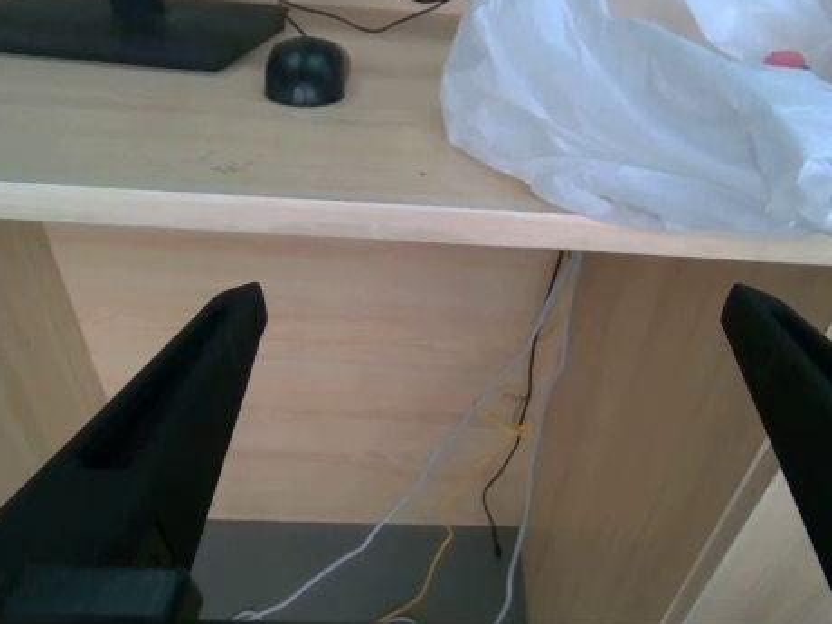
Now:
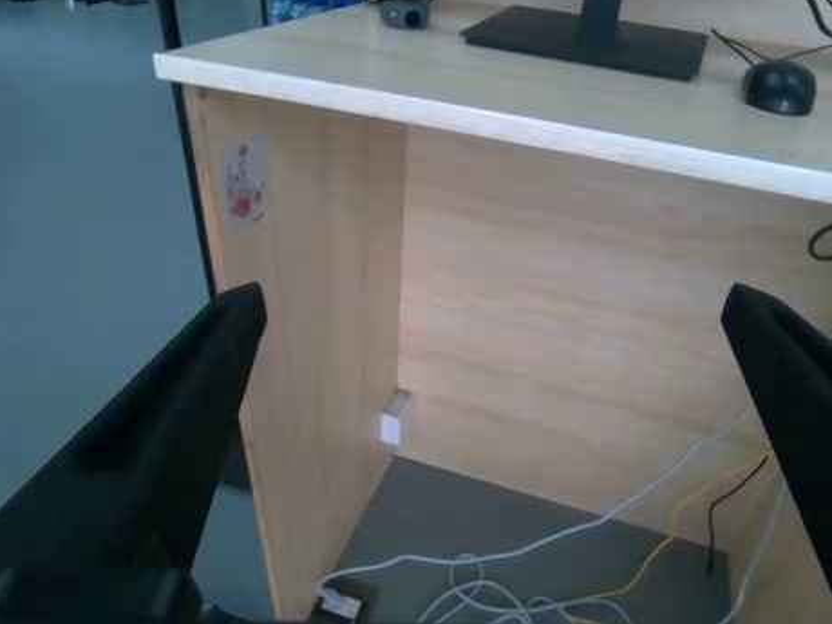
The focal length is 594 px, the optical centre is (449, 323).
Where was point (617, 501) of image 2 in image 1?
[390, 507]
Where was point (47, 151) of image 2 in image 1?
out of view
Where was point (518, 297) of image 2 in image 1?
hidden
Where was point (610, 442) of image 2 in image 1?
[370, 452]
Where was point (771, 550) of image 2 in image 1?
[539, 526]
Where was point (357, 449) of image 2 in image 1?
hidden
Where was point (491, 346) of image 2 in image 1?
hidden
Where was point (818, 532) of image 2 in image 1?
on the gripper
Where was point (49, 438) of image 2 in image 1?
out of view
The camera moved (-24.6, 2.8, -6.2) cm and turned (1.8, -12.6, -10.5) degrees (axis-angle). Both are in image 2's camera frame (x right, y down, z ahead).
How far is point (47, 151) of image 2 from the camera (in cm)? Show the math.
Match in image 1: out of view, so can't triangulate
Depth by eye: about 234.5 cm
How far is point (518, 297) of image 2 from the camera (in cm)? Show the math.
Match in image 1: hidden, so can't triangulate
Depth by eye: about 97.1 cm
